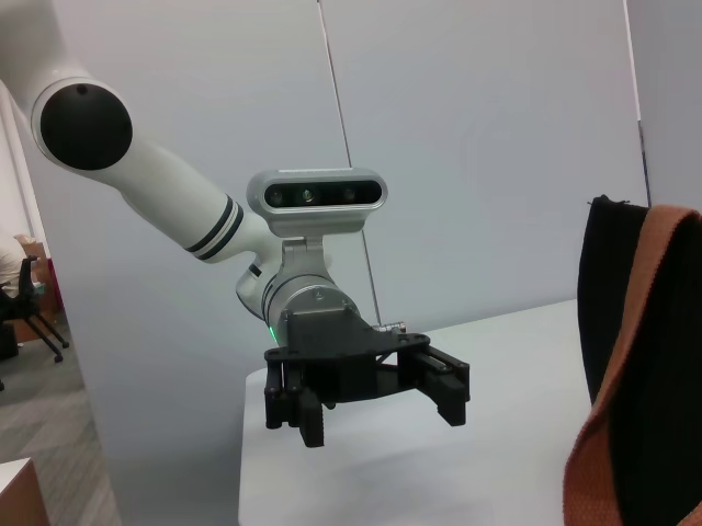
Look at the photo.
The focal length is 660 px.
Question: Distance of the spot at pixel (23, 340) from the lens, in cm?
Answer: The spot at pixel (23, 340) sits about 510.5 centimetres away.

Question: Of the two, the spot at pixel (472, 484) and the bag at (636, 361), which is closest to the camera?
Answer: The bag at (636, 361) is nearer the lens.

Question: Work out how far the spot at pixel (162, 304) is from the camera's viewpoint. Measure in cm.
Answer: 87.5 centimetres.

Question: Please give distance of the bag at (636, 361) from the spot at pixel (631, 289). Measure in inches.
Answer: Around 1.3 inches.

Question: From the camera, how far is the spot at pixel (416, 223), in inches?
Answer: It's about 35.2 inches away.

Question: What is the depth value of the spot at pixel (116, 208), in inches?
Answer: Approximately 33.4 inches.

